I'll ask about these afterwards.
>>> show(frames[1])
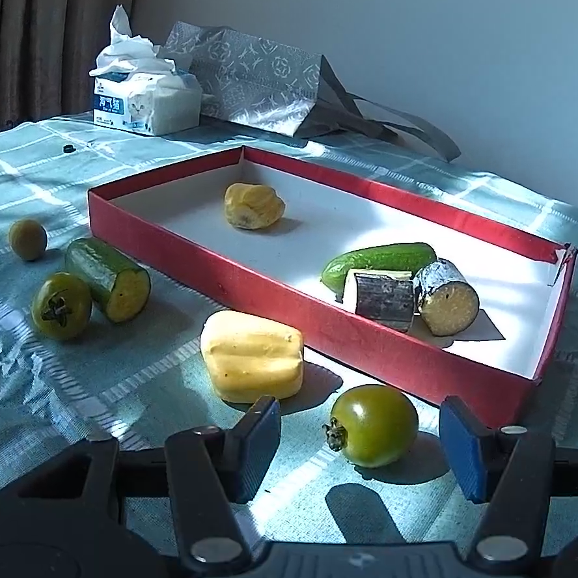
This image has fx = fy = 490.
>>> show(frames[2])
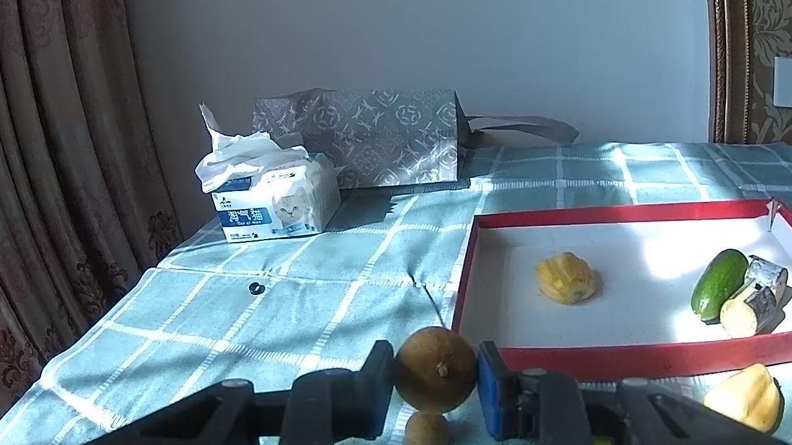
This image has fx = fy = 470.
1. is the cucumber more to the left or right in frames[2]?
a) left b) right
b) right
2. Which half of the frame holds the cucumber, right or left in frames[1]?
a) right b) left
b) left
